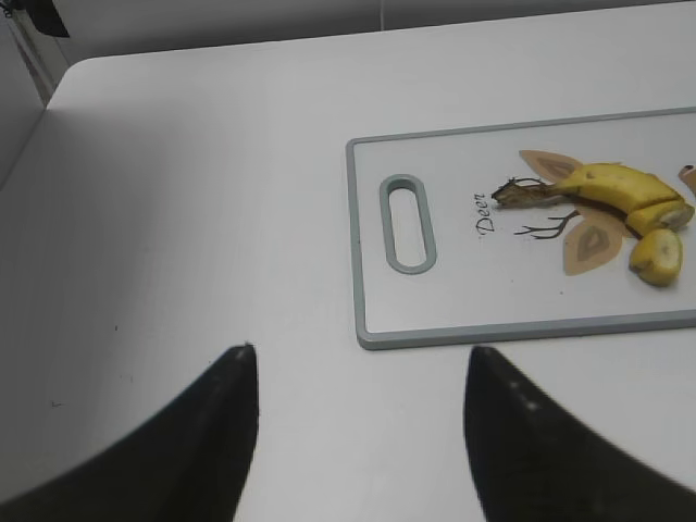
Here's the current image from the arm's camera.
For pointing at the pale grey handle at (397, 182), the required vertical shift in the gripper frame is down.
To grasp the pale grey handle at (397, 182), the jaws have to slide right.
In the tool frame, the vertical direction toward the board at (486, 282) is down.
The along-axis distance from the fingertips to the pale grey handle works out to 37.0 cm.
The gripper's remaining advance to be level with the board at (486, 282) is 26.8 cm.
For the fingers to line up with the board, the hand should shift 9.9 cm right.
